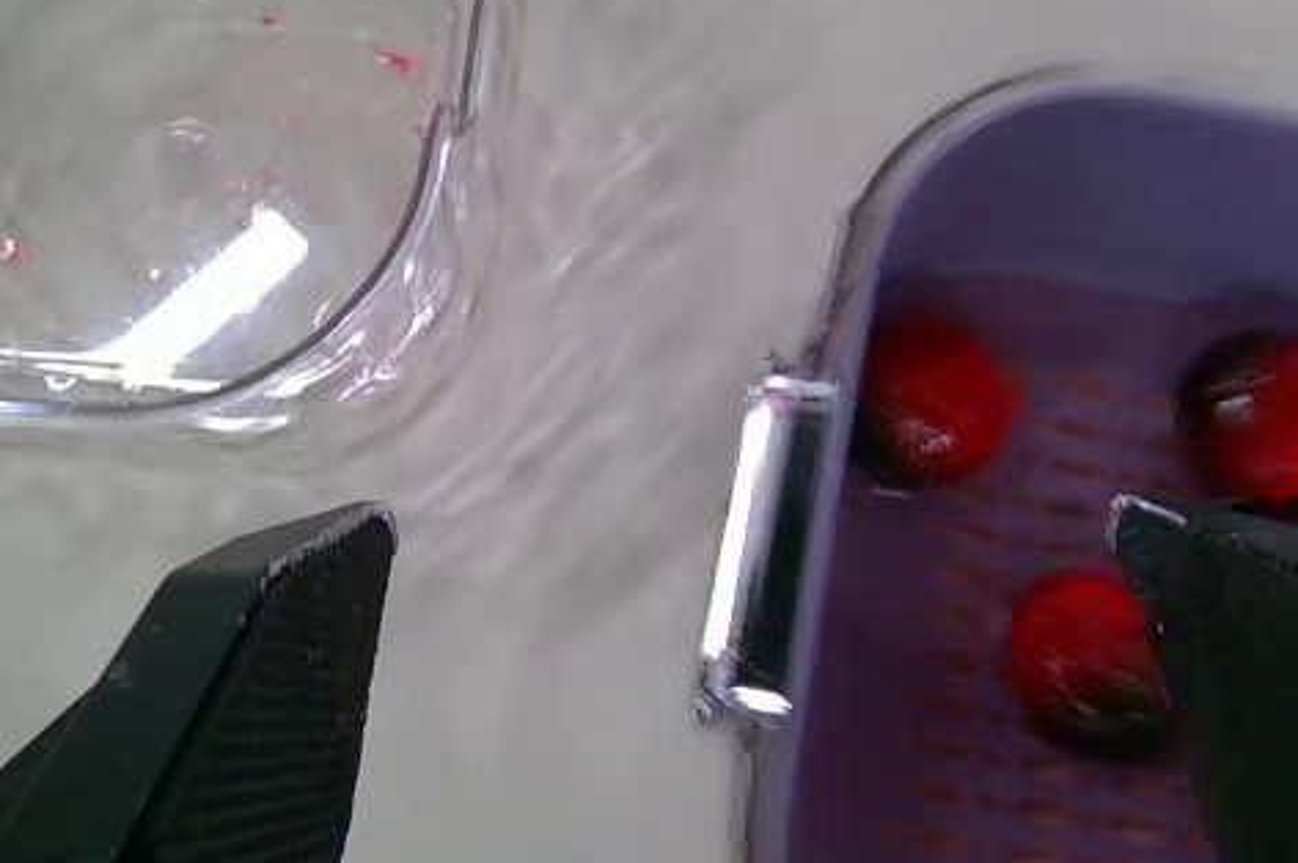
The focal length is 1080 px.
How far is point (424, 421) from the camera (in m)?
0.215
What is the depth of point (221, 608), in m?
0.071
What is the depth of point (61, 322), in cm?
21.8
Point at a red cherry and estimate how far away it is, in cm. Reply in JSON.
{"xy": [1280, 410], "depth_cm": 18.5}
